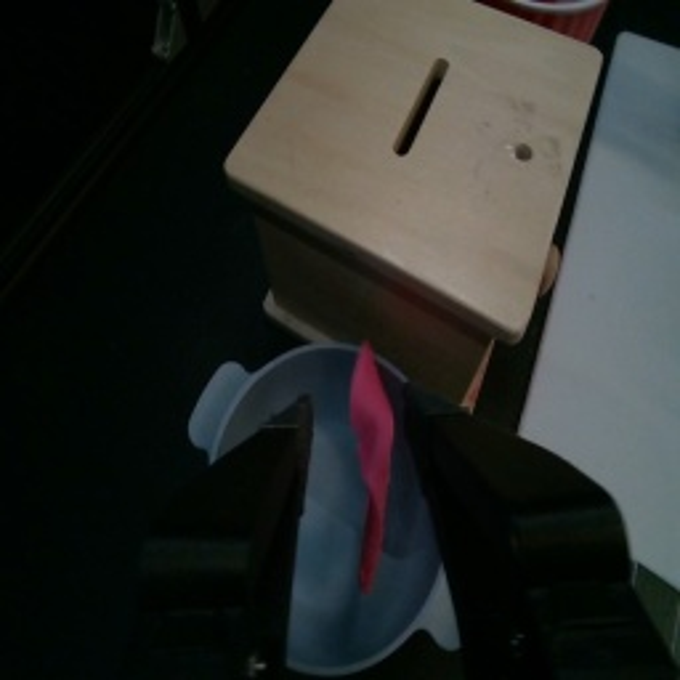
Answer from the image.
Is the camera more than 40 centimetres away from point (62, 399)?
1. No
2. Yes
1
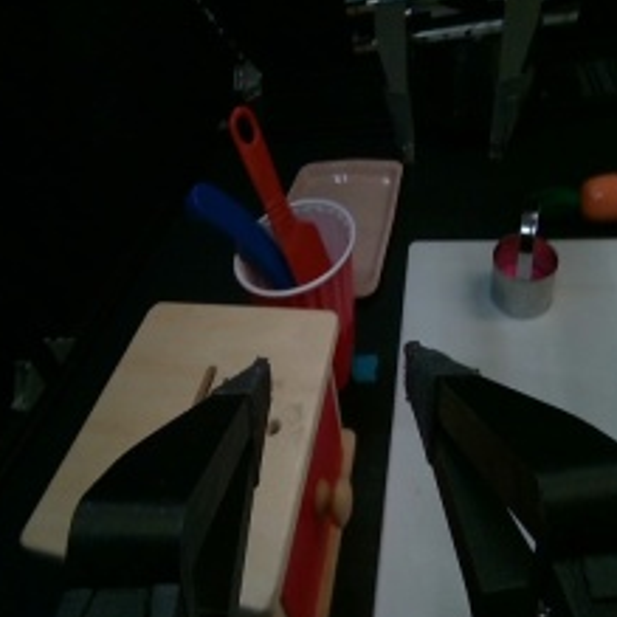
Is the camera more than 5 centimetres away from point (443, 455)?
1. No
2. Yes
2
